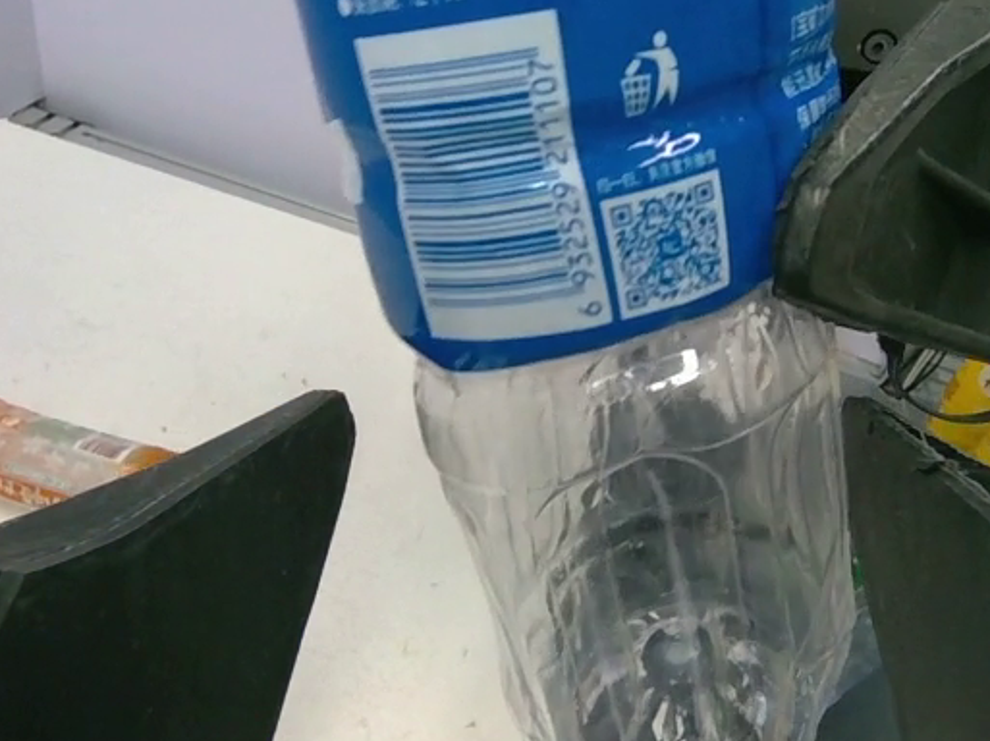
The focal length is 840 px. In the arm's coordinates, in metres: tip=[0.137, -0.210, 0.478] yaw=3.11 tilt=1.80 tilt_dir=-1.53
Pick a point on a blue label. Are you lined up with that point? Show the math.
Blue label: at (572, 116)
Spot straight below the gripper: (592, 409)
Gap right in the picture ≈ -0.018 m
Gap up in the picture ≈ -0.020 m, ignoring height (the point only appears above the landing spot because of the viewpoint)
Picture right, in the arm's axes = (cos(yaw), sin(yaw)) = (cos(3.11), sin(3.11)) = (-1.000, 0.032)
Picture up, in the arm's axes = (-sin(yaw), cos(yaw)) = (-0.032, -1.000)
Move = gap right * picture right + gap up * picture up = -0.018 * (-1.000, 0.032) + (-0.020) * (-0.032, -1.000) = (0.019, 0.019) m
Goal = tip + move = (0.137, -0.210) + (0.019, 0.019) = (0.156, -0.191) m
Distance to move = sqrt(0.019^2 + 0.019^2) = 0.027 m
Lined up (within 0.02 m)? 0.027 >= 0.02, so no
